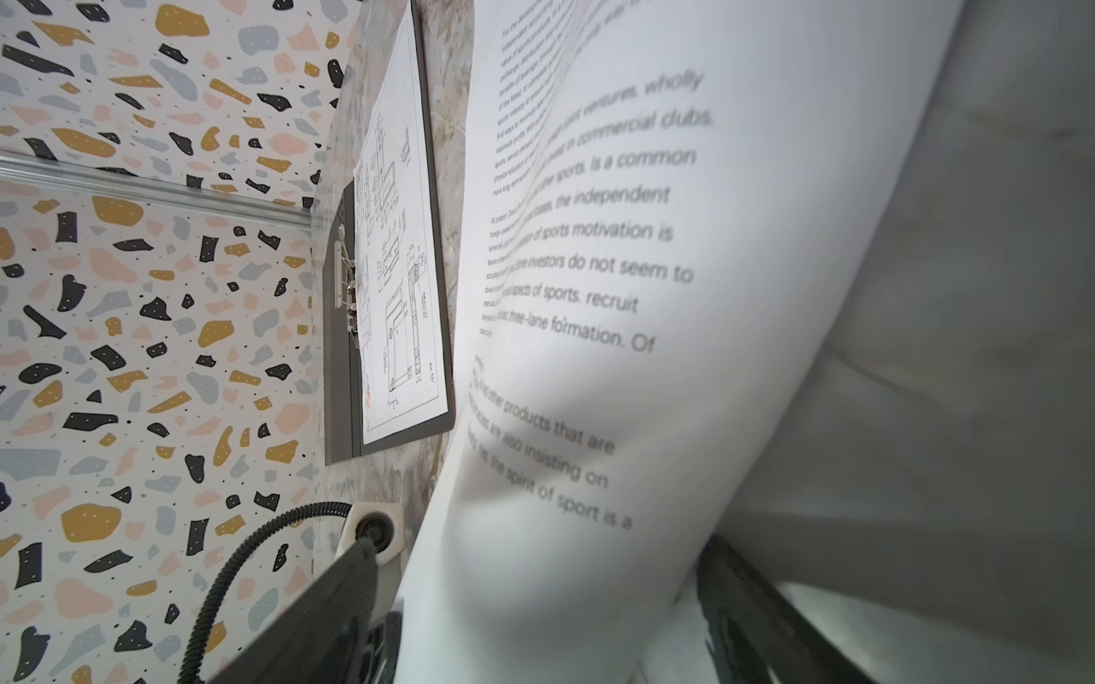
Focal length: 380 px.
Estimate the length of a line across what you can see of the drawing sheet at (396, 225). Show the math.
Real size: about 30.2 cm
Endpoints: (388, 63), (406, 428)
Apparent size = sqrt((406 - 388)^2 + (428 - 63)^2) = 365 px
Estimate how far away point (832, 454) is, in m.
0.08
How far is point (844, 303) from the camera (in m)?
0.07
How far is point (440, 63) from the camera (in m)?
0.25
